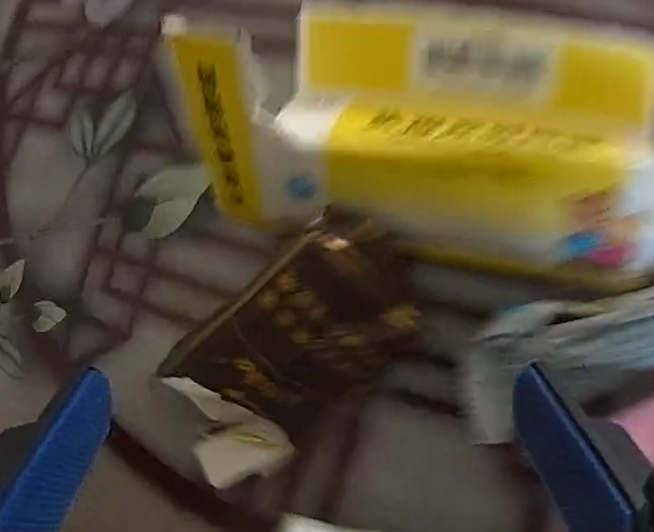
From the camera's point of view, which is nearer: point [532, 416] or point [288, 59]?
Answer:
Point [532, 416].
From where this photo was taken, how far away is point [258, 47]?
Answer:
0.195 m.
How far is point [470, 312] from me, looking through this camera?
Answer:
0.165 m.
Distance of point [172, 162] from the lens?
Answer:
0.197 m.
Now find how far point [87, 325] is from point [172, 162].
Answer:
0.072 m.
From the camera, how far is point [133, 434]?
Answer:
0.186 m.
